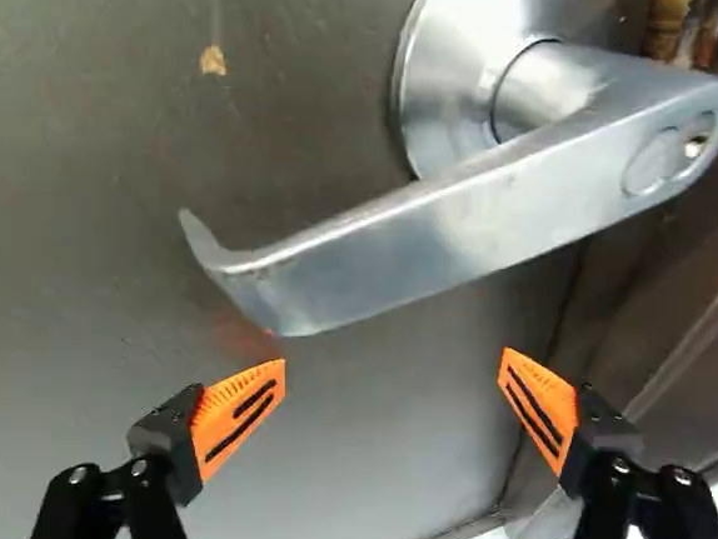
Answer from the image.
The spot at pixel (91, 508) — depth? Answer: 9.2cm.
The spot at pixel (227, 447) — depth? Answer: 13.7cm.
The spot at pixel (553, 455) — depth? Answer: 11.6cm.
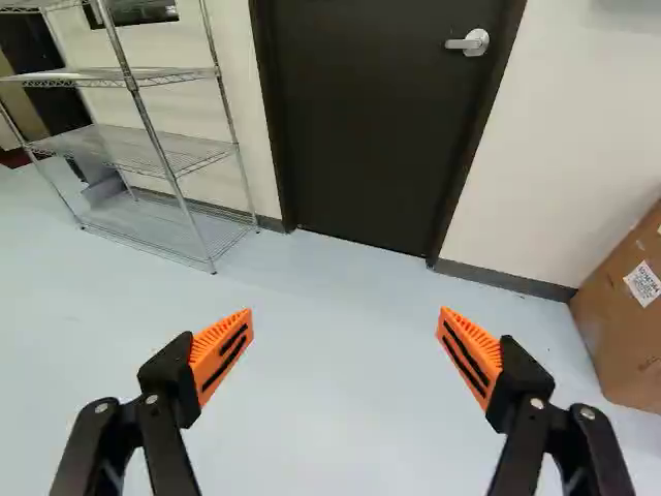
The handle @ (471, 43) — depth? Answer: 82.0cm.
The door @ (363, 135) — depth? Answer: 116.9cm.
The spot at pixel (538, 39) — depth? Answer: 74.1cm.
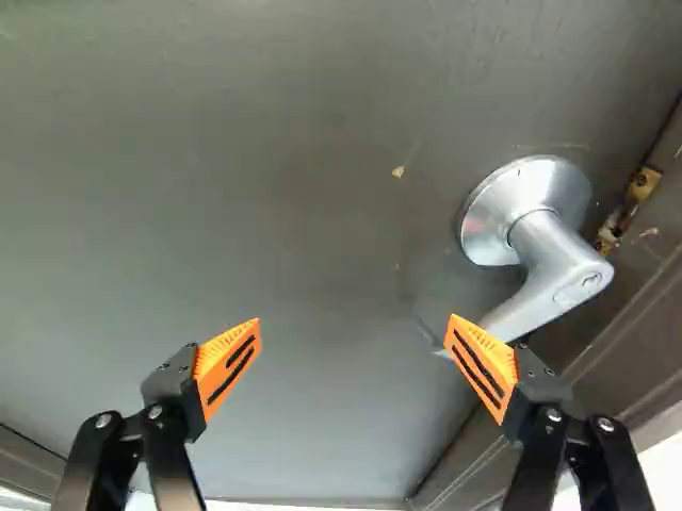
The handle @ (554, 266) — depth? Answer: 13.4cm.
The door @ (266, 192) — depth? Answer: 16.4cm.
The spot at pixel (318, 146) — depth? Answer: 14.6cm.
